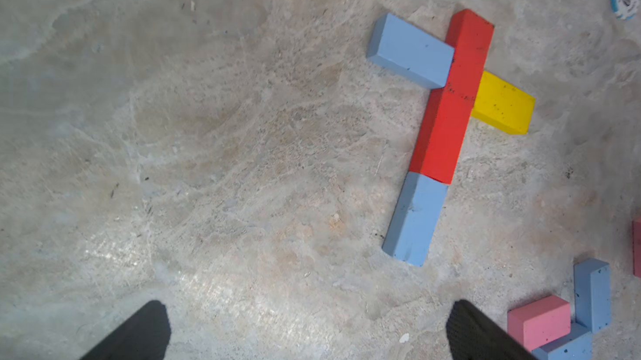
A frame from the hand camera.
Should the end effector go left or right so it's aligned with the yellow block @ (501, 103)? right
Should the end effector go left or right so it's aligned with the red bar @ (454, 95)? right
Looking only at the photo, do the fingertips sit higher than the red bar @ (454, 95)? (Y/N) N
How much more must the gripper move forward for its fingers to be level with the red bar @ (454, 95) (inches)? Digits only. 5.6
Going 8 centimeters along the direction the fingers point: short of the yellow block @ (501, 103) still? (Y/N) Y
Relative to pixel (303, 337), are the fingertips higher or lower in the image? higher
